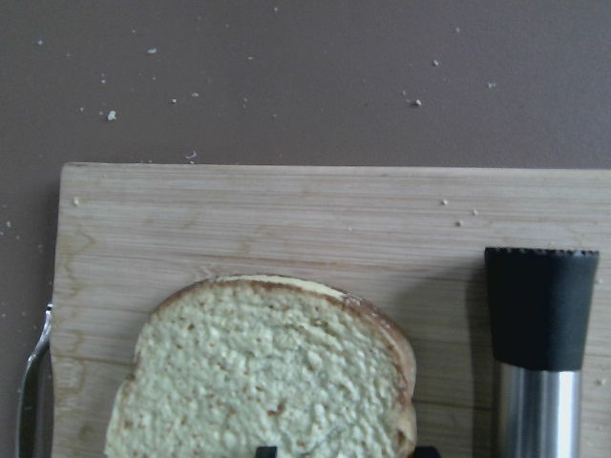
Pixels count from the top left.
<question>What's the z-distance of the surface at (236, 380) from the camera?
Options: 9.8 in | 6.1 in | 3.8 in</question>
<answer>6.1 in</answer>
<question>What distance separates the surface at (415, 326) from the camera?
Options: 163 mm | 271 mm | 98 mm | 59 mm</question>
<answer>163 mm</answer>
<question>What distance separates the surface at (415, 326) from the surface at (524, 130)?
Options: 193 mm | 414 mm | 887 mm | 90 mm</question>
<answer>90 mm</answer>
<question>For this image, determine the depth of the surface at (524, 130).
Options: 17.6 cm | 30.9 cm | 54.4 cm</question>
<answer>17.6 cm</answer>
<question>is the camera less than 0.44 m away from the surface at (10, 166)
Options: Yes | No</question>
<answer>Yes</answer>
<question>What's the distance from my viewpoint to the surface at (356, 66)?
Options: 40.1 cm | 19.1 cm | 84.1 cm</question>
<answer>19.1 cm</answer>
